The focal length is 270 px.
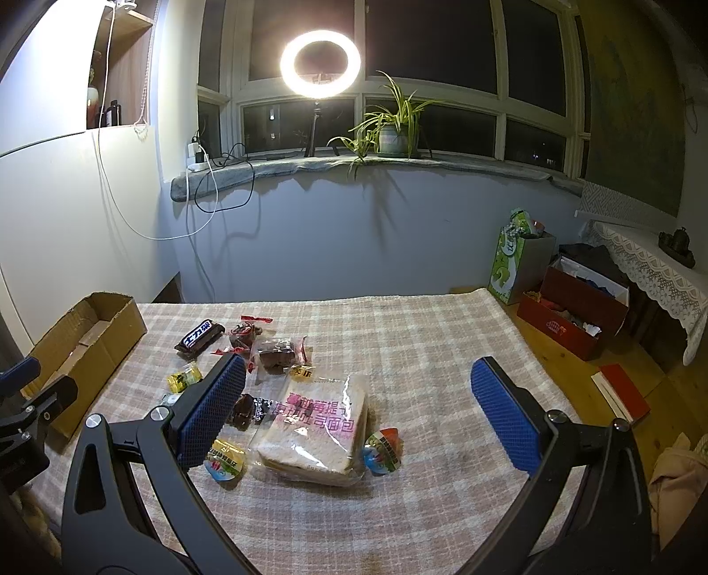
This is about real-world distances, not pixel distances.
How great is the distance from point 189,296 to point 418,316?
2.825ft

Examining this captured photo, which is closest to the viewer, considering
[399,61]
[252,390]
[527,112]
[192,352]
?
[252,390]

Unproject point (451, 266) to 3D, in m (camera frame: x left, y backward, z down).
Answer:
(-0.326, -0.899, -0.048)

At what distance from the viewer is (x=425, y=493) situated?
17.5 centimetres

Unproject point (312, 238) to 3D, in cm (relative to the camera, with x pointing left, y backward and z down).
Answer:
(13.3, -82.1, -12.6)

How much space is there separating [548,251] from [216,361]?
1.007 meters

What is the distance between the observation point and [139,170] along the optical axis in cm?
55.3

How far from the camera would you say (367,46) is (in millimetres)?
1112

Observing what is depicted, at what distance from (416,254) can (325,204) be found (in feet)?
1.084

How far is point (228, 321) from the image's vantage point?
1.285 ft

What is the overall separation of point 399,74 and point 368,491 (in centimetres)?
170.8

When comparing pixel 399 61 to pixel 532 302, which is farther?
pixel 399 61

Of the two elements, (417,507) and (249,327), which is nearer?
(417,507)

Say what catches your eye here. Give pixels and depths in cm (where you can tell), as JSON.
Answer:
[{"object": "dark bar", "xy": [199, 337], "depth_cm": 32.9}, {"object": "red box", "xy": [571, 319], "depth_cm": 64.8}, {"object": "potted plant", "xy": [392, 132], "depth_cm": 69.4}, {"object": "green bag", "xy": [508, 261], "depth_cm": 81.1}, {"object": "bagged bread slice", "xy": [314, 424], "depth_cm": 21.4}, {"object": "ring light", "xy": [319, 63]}]

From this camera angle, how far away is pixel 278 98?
47.37 inches

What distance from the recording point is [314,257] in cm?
85.1

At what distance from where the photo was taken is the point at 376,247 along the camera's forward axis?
852mm

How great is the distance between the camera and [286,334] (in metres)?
0.372
